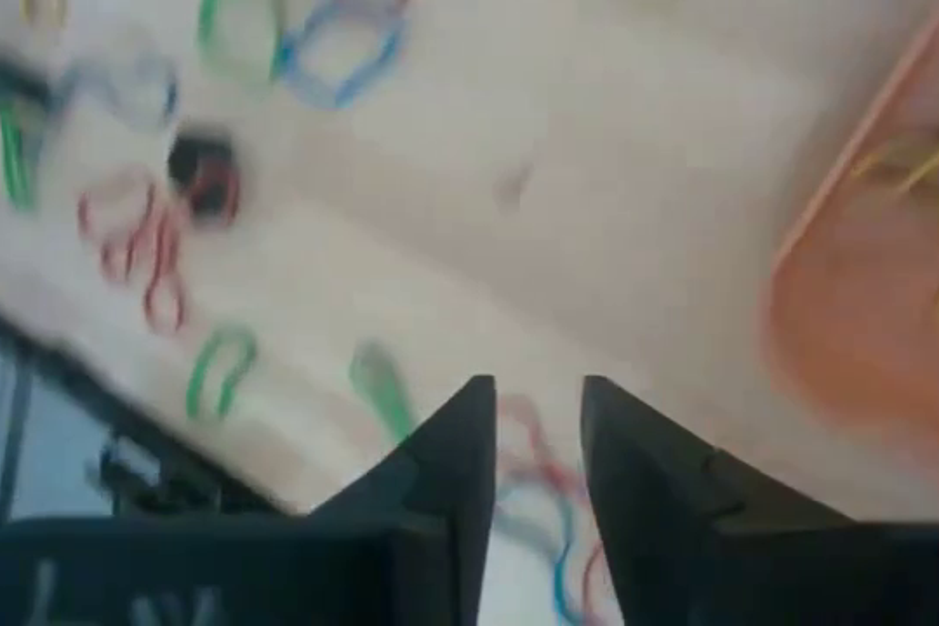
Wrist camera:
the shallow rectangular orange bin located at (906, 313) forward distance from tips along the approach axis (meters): 0.11
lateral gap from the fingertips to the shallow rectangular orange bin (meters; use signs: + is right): 0.15
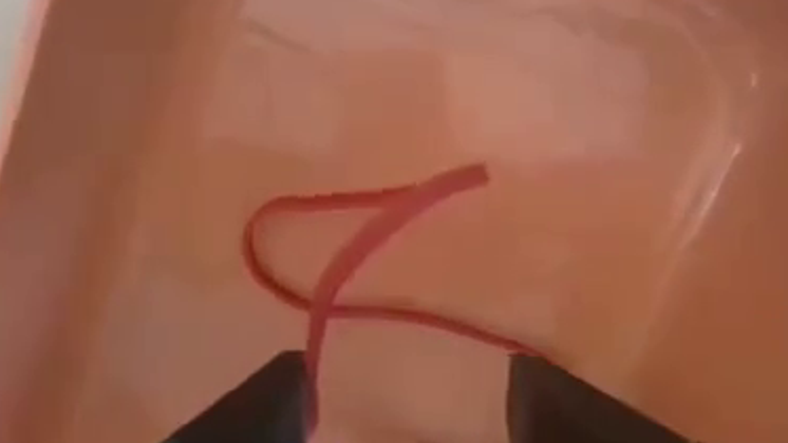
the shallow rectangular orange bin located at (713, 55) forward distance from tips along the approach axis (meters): 0.04
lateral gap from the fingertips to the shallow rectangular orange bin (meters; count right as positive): 0.06
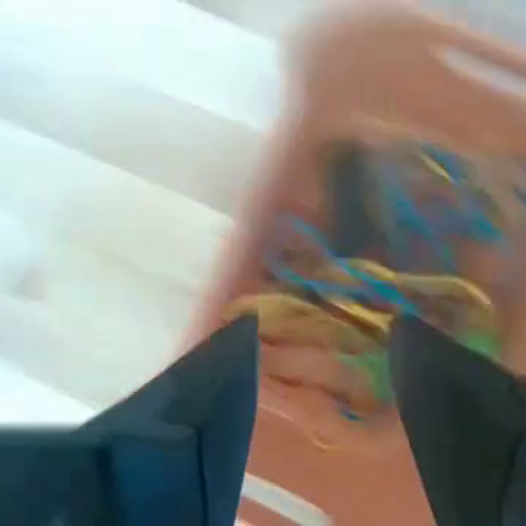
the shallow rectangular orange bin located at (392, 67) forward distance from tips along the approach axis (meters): 0.12
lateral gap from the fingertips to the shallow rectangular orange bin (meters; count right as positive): 0.04
